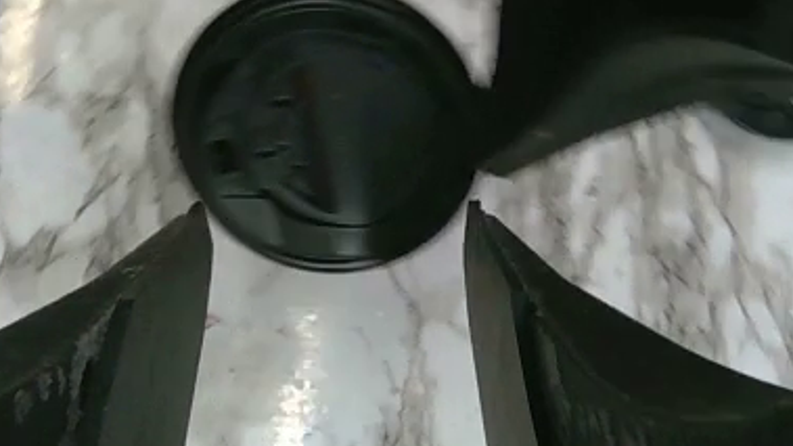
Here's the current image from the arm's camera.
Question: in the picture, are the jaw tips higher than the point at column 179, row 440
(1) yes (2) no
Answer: 1

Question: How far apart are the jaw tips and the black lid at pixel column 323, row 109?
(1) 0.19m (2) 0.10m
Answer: 2

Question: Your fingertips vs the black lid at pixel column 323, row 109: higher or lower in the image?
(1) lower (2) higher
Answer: 1

